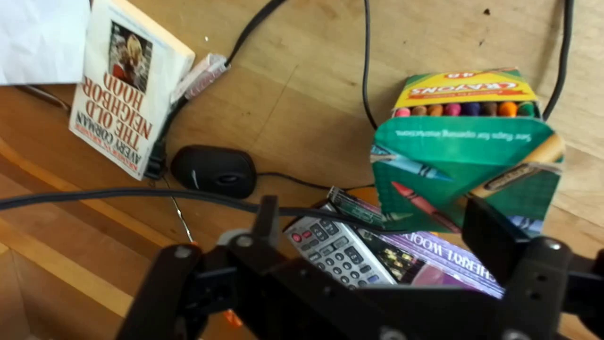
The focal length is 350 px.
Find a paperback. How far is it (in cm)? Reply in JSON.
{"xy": [128, 89], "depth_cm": 36.0}
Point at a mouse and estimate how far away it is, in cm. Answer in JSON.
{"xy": [213, 171], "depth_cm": 35.9}
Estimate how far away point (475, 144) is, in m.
0.15
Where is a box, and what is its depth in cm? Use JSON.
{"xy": [465, 89], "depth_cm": 21.0}
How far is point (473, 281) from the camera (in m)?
0.25
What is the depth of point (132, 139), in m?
0.39
